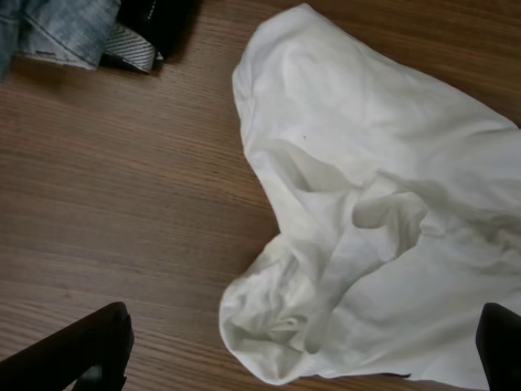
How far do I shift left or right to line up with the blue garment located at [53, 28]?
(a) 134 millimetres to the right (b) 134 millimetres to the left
b

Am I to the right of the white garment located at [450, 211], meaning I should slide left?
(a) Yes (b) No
b

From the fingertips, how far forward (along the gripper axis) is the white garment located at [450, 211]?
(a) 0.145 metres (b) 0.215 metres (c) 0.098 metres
a

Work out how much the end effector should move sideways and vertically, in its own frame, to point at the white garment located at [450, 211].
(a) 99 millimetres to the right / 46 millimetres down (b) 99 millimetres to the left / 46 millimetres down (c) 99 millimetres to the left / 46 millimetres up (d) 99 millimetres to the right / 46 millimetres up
a

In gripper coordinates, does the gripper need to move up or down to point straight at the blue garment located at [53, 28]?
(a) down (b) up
b

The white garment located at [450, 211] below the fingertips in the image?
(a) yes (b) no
b

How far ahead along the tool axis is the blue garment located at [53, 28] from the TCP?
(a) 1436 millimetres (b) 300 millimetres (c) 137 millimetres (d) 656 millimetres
c

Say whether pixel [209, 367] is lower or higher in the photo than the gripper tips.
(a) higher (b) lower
b

